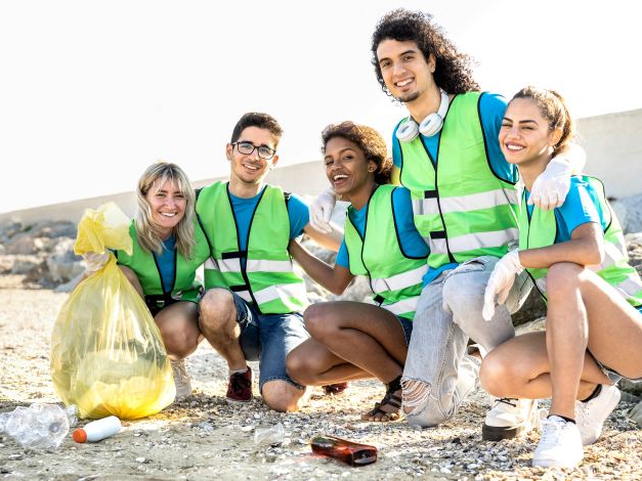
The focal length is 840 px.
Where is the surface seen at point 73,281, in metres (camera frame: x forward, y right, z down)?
(11.57, -3.39, 0.57)

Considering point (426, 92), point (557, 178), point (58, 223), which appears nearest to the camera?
point (557, 178)

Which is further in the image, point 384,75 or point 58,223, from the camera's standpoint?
point 58,223

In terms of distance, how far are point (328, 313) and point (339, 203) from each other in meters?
5.58

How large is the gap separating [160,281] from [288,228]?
0.77 metres

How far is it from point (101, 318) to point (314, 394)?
142 centimetres

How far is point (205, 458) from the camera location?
11.0 ft

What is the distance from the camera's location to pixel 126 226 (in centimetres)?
427

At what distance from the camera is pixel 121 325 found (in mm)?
4023

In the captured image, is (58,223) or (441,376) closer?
(441,376)

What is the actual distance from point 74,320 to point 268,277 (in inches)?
43.3

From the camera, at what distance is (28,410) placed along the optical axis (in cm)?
365

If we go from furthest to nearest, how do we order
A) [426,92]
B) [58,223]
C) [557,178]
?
[58,223], [426,92], [557,178]

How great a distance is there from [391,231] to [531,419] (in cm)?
114

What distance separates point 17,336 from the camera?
724cm

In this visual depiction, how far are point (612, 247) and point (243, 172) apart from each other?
6.86 feet

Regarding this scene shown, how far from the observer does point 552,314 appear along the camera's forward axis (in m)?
3.11

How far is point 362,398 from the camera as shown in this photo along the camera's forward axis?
4.80 m

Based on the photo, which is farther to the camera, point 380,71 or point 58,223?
point 58,223

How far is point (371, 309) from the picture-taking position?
4152 mm

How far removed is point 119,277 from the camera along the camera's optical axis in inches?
164

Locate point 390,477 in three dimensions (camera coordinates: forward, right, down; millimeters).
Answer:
(3067, 255, 867)

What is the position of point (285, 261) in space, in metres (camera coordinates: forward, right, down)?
(4.68, -0.20, 0.12)
